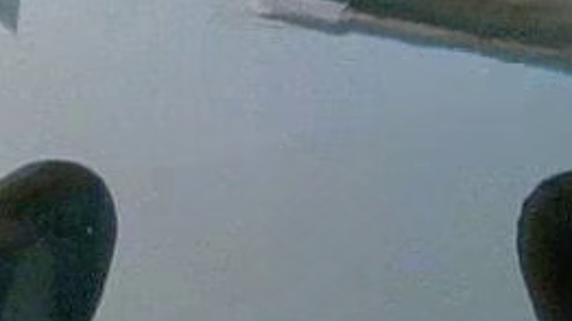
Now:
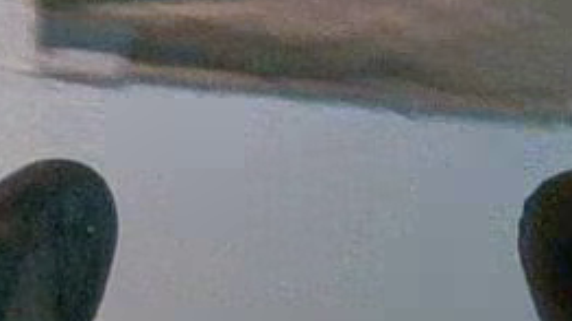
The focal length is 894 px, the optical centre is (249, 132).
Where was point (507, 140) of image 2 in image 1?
out of view
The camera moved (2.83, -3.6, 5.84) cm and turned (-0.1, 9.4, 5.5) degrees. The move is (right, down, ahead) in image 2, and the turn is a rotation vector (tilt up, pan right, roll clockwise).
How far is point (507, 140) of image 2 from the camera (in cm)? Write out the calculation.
Same point in image 1: out of view, so can't triangulate
Depth ≈ 49.7 cm
